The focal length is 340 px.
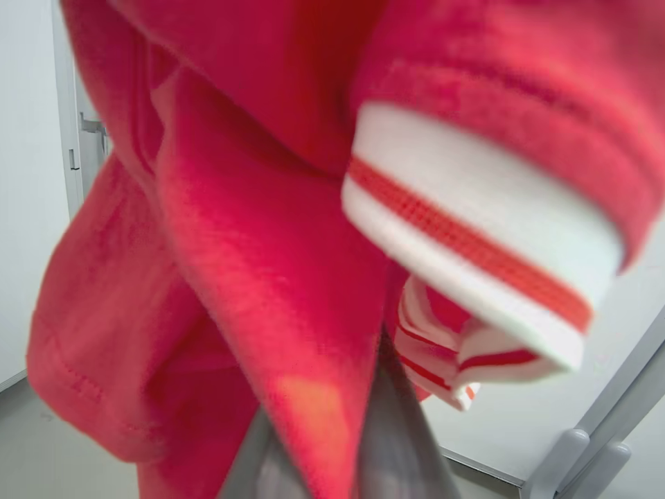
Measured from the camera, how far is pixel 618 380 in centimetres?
51.8

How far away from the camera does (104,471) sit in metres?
0.552

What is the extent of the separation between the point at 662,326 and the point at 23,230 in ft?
3.191

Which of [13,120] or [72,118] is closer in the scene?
[13,120]

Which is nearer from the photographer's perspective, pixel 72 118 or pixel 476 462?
pixel 72 118

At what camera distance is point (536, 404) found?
569 mm

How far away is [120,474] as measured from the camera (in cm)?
55.3

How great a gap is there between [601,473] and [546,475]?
0.282 feet

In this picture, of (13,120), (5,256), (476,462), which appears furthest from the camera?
(476,462)

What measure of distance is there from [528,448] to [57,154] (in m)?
0.943

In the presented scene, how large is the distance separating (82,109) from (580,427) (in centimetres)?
98.4

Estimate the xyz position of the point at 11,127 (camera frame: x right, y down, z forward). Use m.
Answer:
(-0.449, -0.170, 0.447)

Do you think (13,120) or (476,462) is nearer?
(13,120)

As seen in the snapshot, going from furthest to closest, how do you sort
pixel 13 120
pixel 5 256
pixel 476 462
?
pixel 476 462, pixel 5 256, pixel 13 120

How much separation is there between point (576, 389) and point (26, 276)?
0.918 meters

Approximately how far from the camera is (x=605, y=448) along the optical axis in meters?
0.550

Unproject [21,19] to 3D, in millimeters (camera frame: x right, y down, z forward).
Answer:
(-408, -302, 411)

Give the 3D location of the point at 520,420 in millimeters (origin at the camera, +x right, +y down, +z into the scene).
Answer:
(328, 298, 587)

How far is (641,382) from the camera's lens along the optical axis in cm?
51.0

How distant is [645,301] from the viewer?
1.550ft

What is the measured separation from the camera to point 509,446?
610 millimetres

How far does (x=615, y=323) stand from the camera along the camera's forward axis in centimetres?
49.3

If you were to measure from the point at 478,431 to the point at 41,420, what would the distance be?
2.649 ft
